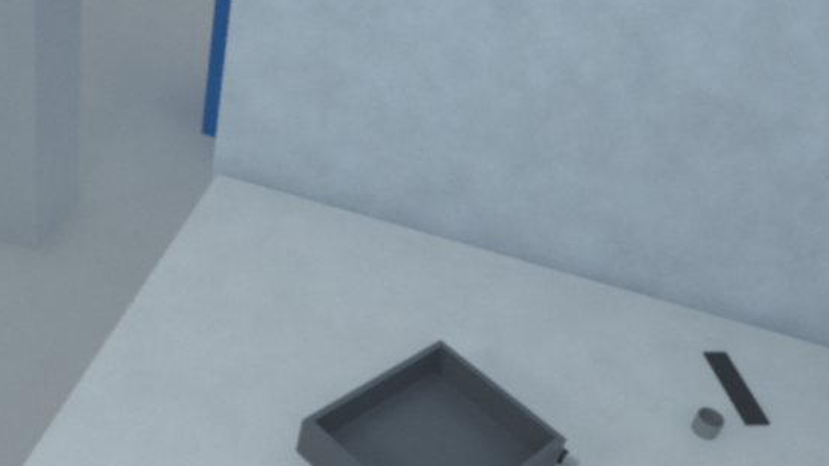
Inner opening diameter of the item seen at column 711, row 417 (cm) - 2.9 centimetres
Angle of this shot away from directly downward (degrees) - 55 degrees
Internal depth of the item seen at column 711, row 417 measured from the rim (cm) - 1.6 centimetres
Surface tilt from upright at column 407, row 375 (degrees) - 2 degrees
